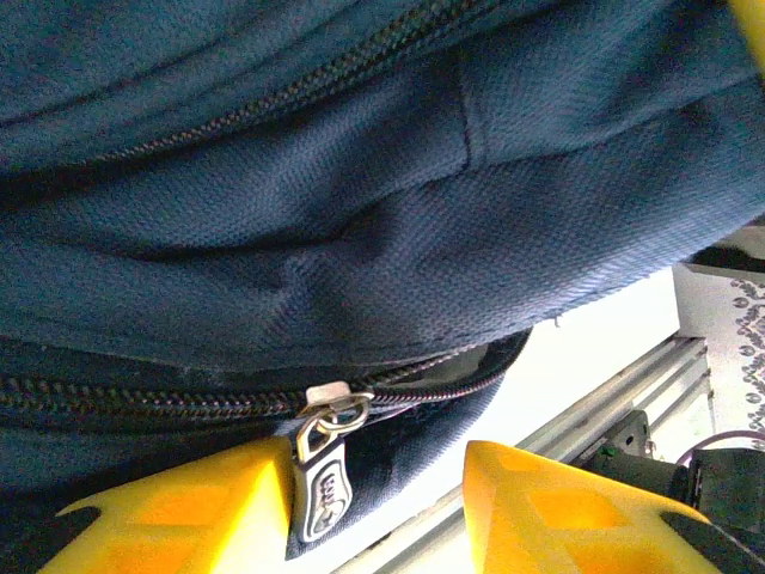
To get the closed zip at (144,401) over to the slider at (332,413), would it have to go right or left in the image? Format: JSON
=> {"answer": "right"}
Which vertical image direction gets the gripper lined up with the slider at (332,413)? Format: JSON
=> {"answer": "up"}
